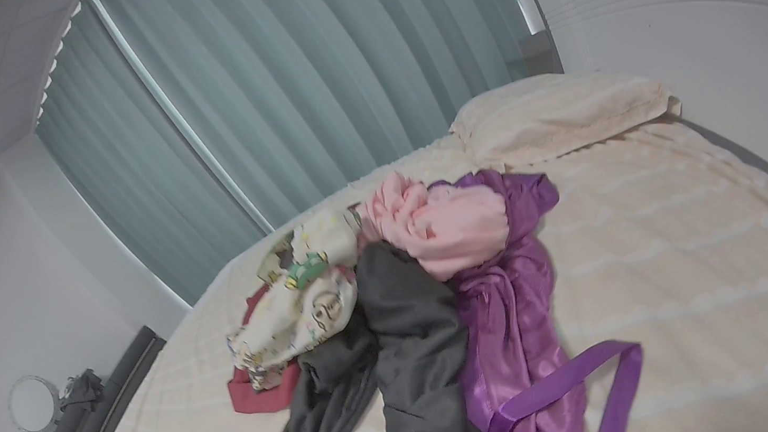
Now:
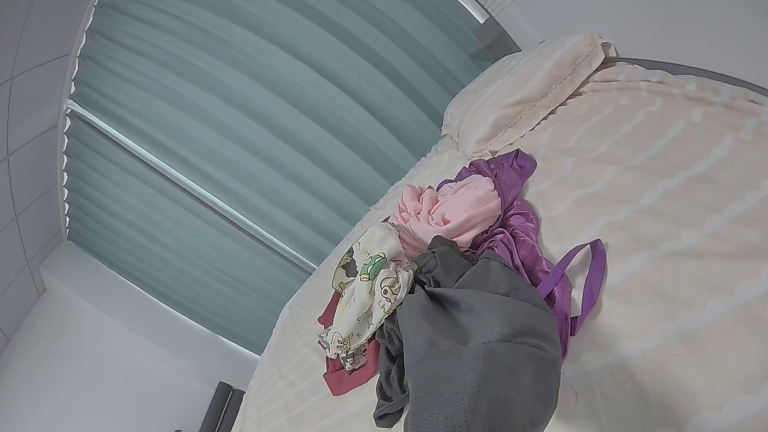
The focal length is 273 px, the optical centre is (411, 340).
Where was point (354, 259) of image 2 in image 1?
[292, 247]
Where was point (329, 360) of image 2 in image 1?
[236, 369]
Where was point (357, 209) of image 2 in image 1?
[335, 182]
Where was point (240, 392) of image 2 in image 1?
[161, 343]
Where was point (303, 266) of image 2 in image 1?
[260, 225]
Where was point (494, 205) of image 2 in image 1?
[499, 235]
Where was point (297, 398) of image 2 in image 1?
[201, 388]
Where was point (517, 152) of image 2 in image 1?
[541, 178]
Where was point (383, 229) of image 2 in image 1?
[339, 219]
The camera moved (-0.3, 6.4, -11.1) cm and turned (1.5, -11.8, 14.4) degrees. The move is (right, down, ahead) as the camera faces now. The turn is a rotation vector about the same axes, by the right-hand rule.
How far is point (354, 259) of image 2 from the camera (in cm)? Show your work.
Same point in image 1: (292, 247)
Lens distortion: too large to triangulate
Depth by eye: about 44.3 cm
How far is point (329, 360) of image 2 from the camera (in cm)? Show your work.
Same point in image 1: (236, 369)
Lens distortion: too large to triangulate
Depth by eye: about 52.4 cm
